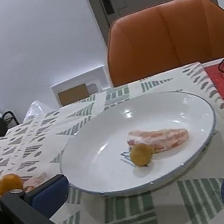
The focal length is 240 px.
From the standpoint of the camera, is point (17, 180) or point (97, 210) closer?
point (97, 210)

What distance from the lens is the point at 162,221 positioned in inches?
8.19

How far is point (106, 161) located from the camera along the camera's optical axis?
32.4 centimetres

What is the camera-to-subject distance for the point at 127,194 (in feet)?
0.738

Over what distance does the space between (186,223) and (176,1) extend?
0.800 meters

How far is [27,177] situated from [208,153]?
0.284 meters

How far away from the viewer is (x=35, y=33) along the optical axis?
172.5cm

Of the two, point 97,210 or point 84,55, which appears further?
point 84,55

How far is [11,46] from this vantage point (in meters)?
1.777

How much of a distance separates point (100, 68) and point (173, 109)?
1.491m

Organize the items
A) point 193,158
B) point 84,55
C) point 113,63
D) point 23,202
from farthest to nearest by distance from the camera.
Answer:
1. point 84,55
2. point 113,63
3. point 193,158
4. point 23,202

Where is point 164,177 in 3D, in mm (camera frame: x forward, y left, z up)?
(209, -47, -60)

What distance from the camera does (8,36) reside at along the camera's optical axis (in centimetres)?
174.2

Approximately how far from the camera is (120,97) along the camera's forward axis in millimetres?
517

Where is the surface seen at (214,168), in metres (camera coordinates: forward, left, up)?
(0.235, -0.109, -0.061)

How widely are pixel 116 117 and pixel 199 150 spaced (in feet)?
0.592

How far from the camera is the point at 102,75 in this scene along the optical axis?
1808 mm
